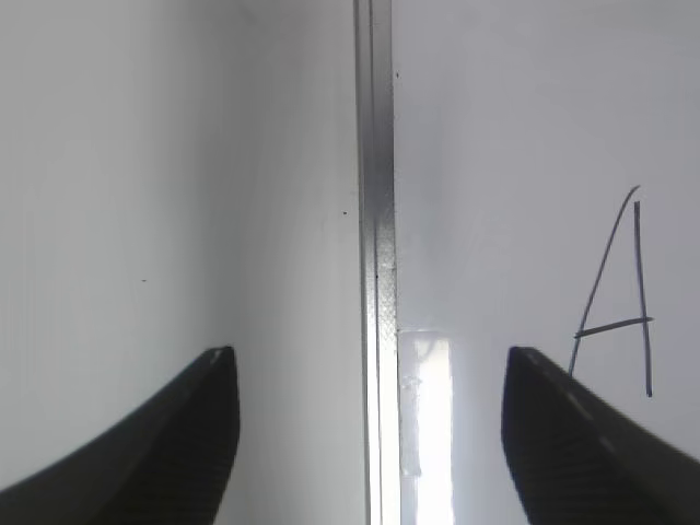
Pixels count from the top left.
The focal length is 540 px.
From the lens, the surface at (256,130) is about 286 mm away.
The distance from the camera to the surface at (506,410) is 111 mm.
In this image, the depth of the surface at (280,498) is roughly 300 mm.
